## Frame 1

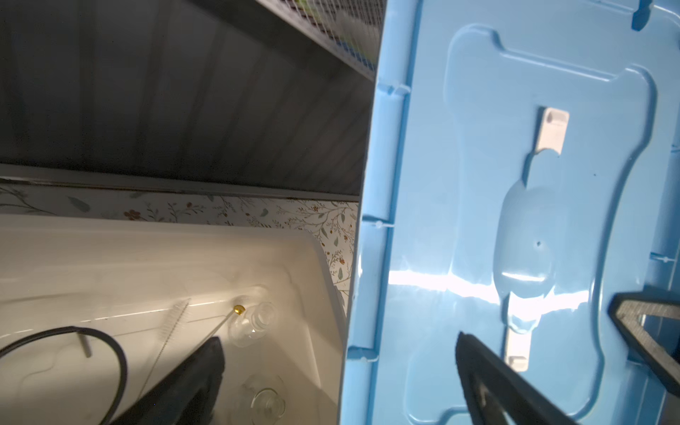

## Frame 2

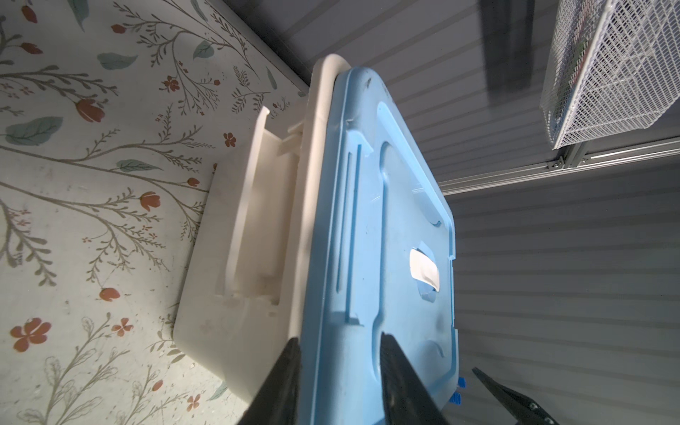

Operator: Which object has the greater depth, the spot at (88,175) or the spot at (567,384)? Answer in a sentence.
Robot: My answer is the spot at (567,384).
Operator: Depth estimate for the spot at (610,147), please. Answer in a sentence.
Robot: That's 24.8 inches.
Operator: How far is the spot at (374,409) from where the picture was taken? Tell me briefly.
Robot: Looks like 5.0 inches.
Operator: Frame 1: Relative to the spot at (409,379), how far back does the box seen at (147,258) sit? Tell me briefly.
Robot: By about 3.3 inches.
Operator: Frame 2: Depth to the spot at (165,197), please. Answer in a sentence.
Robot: The camera is 8.7 inches from the spot at (165,197).
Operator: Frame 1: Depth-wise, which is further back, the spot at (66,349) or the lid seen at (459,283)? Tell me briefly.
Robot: Probably the spot at (66,349).
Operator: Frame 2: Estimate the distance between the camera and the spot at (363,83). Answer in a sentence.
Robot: It's about 6.4 inches away.
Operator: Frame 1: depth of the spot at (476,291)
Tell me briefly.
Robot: Close to 5.9 inches.
